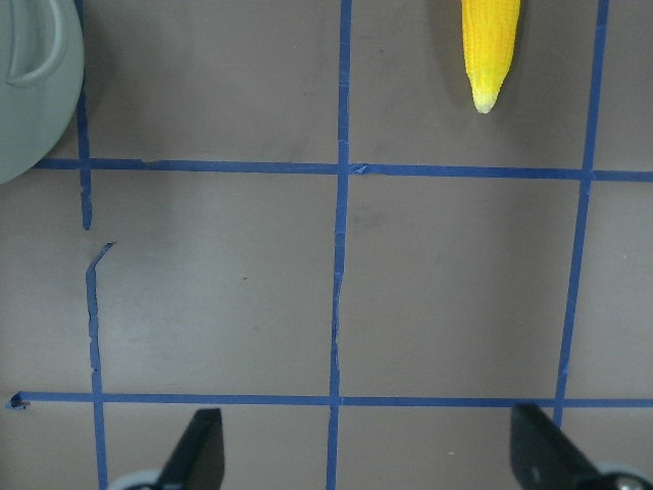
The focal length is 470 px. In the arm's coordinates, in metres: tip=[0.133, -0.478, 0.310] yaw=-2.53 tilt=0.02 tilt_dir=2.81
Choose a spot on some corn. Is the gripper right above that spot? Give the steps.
Corn: pixel (488, 19)
Spot straight below the gripper: (338, 269)
Error right in the picture ≈ 0.128 m
Error up in the picture ≈ 0.217 m
Picture right, in the arm's axes = (cos(yaw), sin(yaw)) = (cos(-2.53), sin(-2.53)) = (-0.819, -0.574)
Picture up, in the arm's axes = (-sin(yaw), cos(yaw)) = (0.574, -0.819)
Move = error right × picture right + error up × picture up = 0.128 × (-0.819, -0.574) + 0.217 × (0.574, -0.819) = (0.020, -0.251) m
Goal = tip + move = (0.133, -0.478) + (0.020, -0.251) = (0.153, -0.729) m
Distance to move = √(0.020² + (-0.251)²) = 0.252 m
Lined up (within 0.02 m)? 0.252 ≥ 0.02, so no
